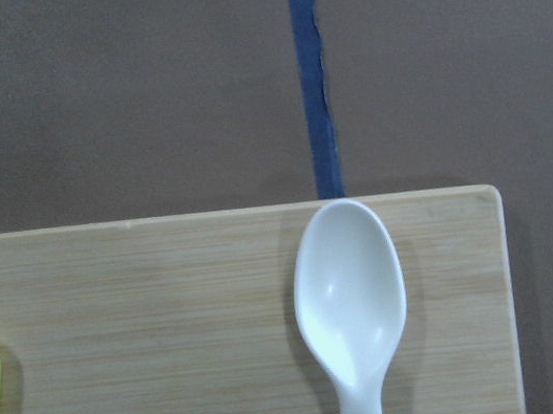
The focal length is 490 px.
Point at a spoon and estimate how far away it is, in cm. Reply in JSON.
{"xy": [349, 287], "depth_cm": 14.7}
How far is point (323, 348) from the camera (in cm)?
14.4
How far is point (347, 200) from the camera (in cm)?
14.4
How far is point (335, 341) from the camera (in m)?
0.14
